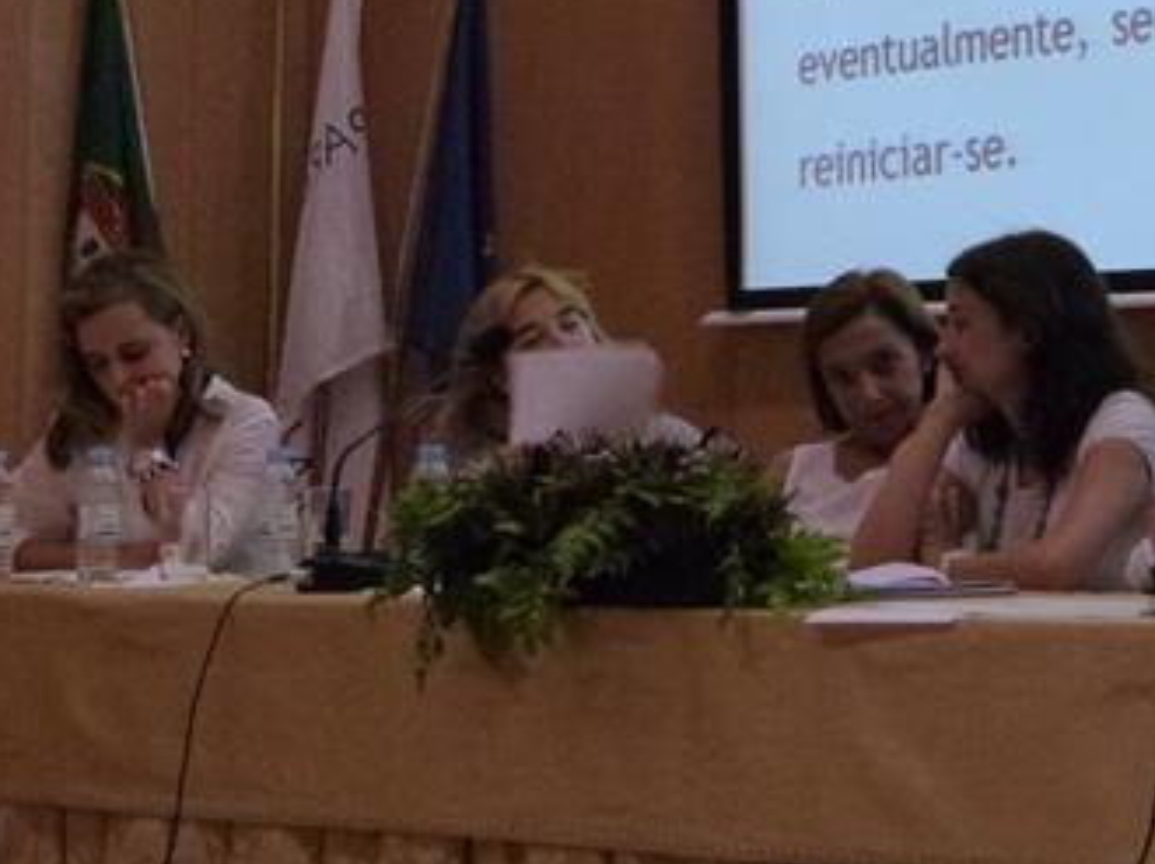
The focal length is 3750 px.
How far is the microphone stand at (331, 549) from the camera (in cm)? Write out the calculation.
Opposite edges: (388, 414), (374, 589)
Actual size ≈ 25.4 cm
Apparent size = √((388 - 374)² + (589 - 414)²) = 176 px
Depth = focal length · actual size / apparent size = 3750 · 25.4 / 176 = 541.2 cm
